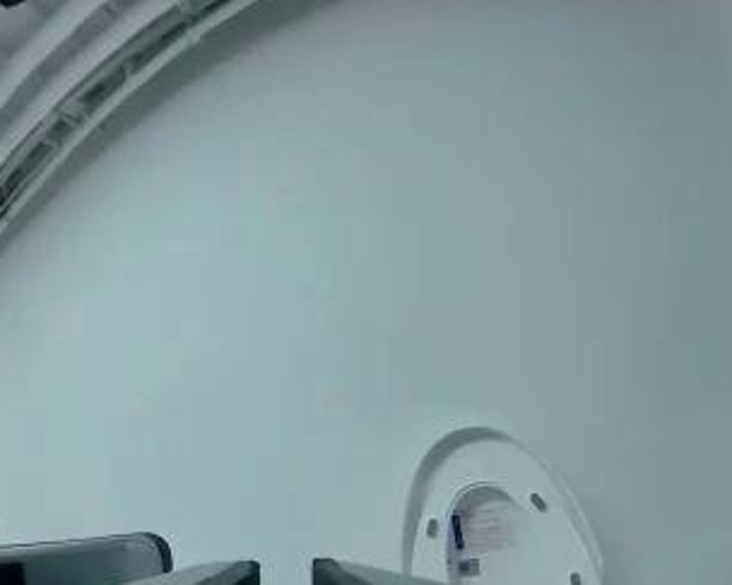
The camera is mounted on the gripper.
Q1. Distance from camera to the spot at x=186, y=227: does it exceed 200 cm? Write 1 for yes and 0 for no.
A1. 0

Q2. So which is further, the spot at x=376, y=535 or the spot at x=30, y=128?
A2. the spot at x=30, y=128

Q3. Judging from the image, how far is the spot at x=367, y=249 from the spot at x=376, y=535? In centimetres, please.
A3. 76.7 cm

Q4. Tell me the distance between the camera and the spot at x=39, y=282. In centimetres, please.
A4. 132.2 cm

